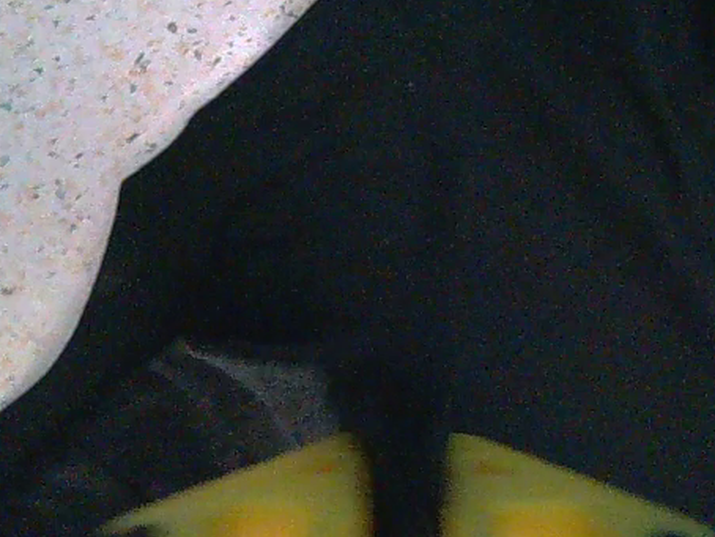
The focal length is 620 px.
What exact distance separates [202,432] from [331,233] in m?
0.080

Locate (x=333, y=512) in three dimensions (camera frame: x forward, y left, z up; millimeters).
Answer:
(69, 3, -27)

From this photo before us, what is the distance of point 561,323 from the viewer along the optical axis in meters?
0.226

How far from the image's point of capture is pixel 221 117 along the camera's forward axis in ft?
0.686

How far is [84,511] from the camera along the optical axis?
0.676 ft

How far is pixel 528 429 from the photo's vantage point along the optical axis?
228 mm

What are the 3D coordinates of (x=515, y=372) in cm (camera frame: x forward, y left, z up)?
(22.6, -5.9, -3.8)

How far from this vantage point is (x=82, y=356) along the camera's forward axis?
0.685ft

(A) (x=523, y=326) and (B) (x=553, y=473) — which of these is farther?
(A) (x=523, y=326)

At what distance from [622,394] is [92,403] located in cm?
19.0

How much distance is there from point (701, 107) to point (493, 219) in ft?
0.314

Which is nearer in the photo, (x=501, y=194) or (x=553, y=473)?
(x=553, y=473)

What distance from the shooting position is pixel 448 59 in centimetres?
21.6

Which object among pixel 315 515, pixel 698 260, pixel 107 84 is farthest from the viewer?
pixel 698 260

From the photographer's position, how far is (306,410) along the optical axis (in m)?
0.215

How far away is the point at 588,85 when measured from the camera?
22.1 centimetres

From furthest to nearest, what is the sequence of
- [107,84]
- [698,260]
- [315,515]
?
[698,260] → [107,84] → [315,515]

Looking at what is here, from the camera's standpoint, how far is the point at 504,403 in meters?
0.226

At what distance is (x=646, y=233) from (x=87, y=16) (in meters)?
0.213

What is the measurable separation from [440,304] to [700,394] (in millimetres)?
113

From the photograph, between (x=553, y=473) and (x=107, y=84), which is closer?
(x=553, y=473)

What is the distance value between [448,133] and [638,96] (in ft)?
0.251

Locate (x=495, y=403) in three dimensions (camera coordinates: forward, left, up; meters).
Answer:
(0.225, -0.051, -0.050)
